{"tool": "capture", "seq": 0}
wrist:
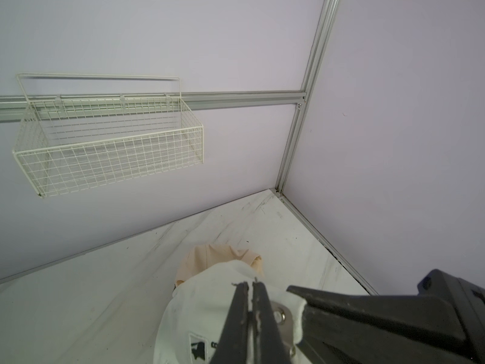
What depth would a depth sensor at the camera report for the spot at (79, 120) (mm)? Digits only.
426
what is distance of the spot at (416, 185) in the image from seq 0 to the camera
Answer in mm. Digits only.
498
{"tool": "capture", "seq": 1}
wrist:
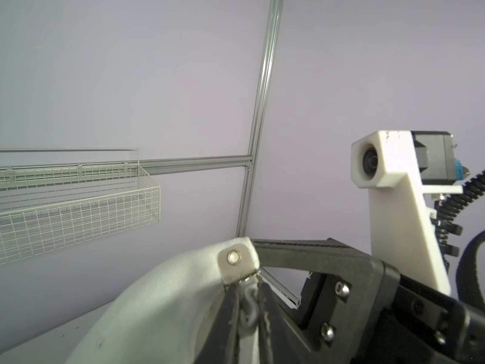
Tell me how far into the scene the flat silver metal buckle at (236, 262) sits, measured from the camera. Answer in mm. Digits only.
108
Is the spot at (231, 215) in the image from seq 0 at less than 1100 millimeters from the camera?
yes
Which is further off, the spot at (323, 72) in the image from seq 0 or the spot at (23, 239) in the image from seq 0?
spot at (323, 72) in the image from seq 0
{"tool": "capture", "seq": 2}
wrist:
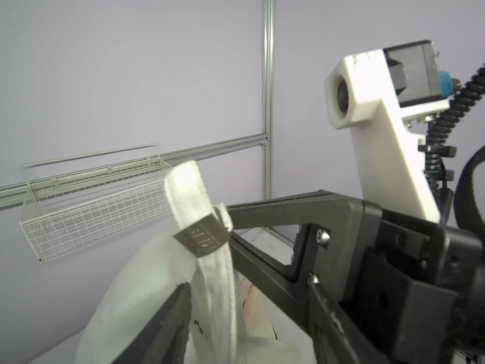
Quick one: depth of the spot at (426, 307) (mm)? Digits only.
67
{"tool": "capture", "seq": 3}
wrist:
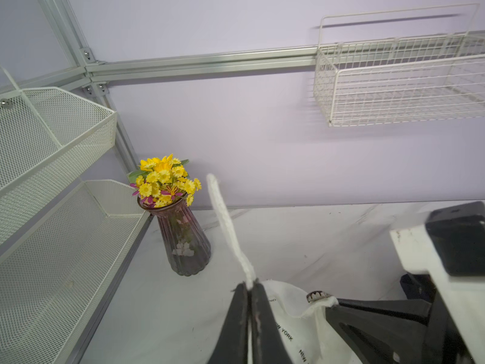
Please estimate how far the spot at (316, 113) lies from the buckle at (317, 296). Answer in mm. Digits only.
395
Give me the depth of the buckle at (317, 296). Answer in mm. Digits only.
195
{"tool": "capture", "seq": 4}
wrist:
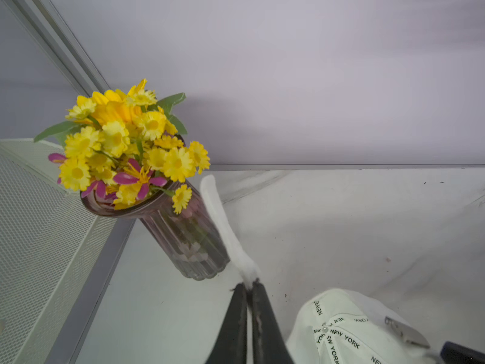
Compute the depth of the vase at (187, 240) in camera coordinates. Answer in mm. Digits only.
256
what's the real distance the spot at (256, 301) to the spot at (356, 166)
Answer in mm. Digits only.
401
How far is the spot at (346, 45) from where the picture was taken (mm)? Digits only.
258
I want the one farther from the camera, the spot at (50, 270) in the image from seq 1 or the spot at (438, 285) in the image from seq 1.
spot at (50, 270) in the image from seq 1
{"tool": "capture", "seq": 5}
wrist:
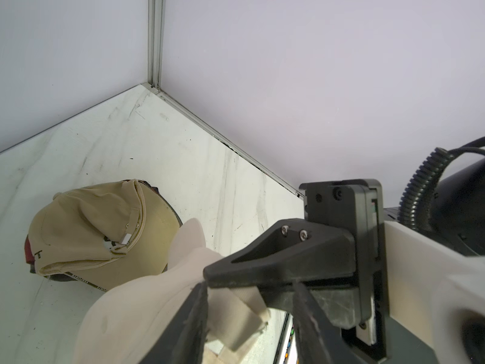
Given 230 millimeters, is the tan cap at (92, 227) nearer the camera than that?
no
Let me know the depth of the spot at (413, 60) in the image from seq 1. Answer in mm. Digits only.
459
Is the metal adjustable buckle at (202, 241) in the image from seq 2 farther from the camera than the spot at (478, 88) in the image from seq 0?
no
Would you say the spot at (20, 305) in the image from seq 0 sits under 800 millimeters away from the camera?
yes
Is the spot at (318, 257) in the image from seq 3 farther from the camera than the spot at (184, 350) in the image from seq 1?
yes
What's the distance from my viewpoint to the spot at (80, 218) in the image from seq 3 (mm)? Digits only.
416
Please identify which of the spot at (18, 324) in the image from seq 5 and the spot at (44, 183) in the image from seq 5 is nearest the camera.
spot at (18, 324) in the image from seq 5
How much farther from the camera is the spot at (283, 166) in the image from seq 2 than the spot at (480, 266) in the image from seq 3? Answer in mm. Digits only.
740
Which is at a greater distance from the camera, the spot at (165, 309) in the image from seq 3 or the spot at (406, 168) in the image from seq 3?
spot at (406, 168) in the image from seq 3
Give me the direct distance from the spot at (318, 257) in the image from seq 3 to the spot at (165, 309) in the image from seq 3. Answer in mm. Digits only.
363
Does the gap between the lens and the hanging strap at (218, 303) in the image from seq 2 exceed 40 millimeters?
yes
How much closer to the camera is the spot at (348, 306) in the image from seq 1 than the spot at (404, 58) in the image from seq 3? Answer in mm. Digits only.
281
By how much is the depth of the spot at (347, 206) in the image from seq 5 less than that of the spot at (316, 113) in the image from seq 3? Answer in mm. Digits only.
360
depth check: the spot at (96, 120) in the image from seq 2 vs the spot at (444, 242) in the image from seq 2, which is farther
spot at (96, 120) in the image from seq 2
